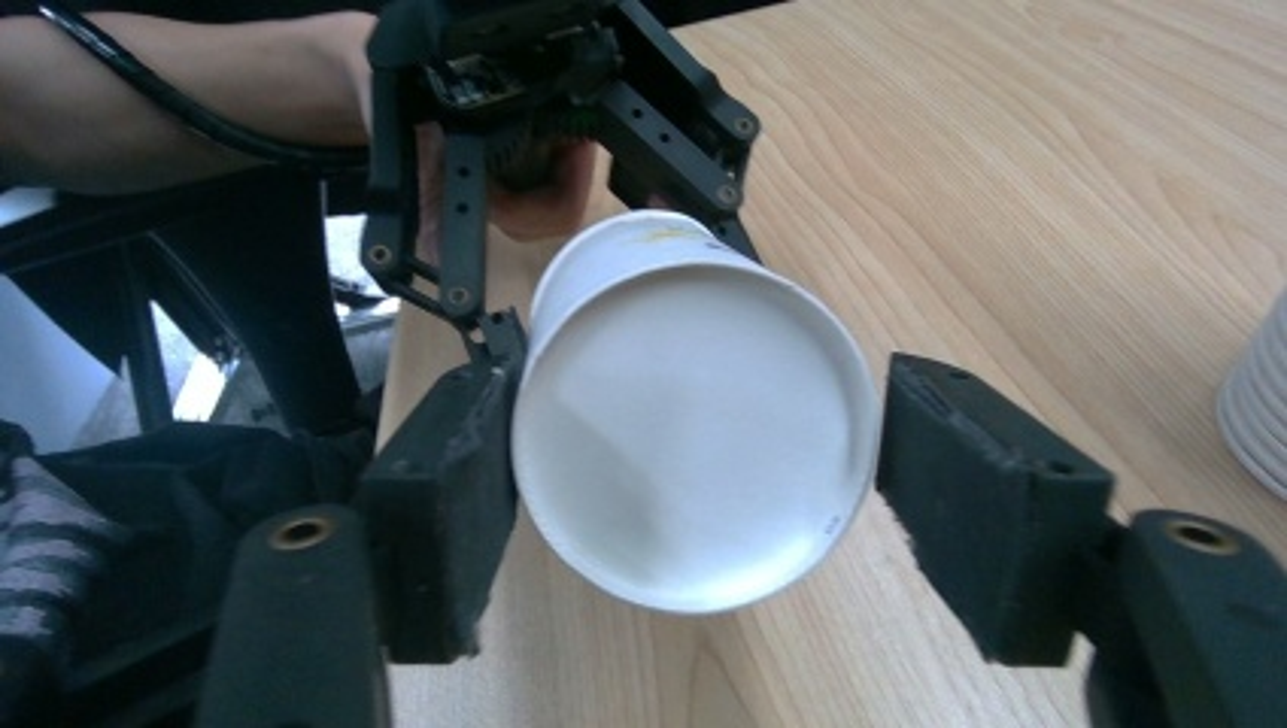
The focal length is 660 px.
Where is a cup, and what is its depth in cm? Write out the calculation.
Pixel: (696, 435)
Edges: (585, 575), (775, 276)
Size in the image = sqrt((775 - 585)^2 + (575 - 276)^2) = 354 px
True size: about 4.9 cm
Depth = focal length * true size / size in the image = 660 * 4.9 / 354 = 9.1 cm
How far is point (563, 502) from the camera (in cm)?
9.2
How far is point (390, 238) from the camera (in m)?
0.166
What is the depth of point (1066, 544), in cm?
7.0
